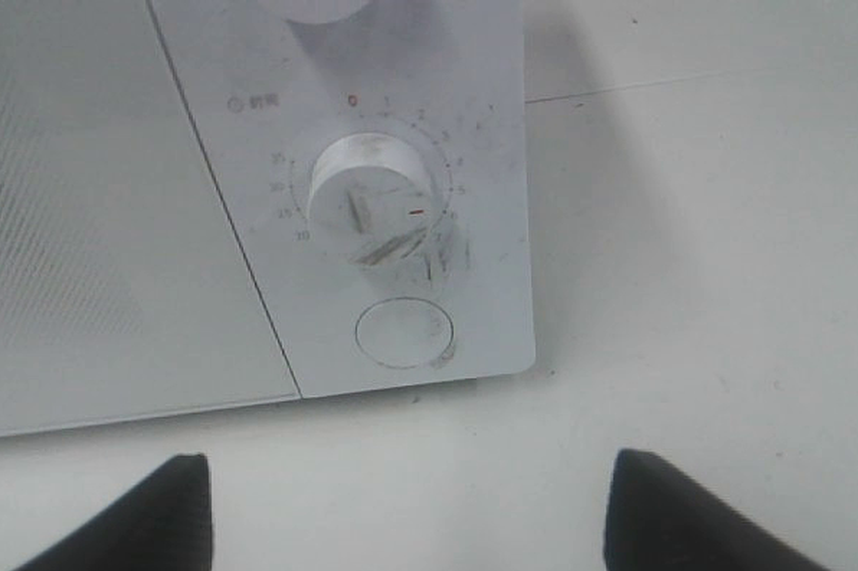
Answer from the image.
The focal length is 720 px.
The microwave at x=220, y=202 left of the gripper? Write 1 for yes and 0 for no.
1
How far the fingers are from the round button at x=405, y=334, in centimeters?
14.3
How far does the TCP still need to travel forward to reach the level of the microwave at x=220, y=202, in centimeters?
12.1
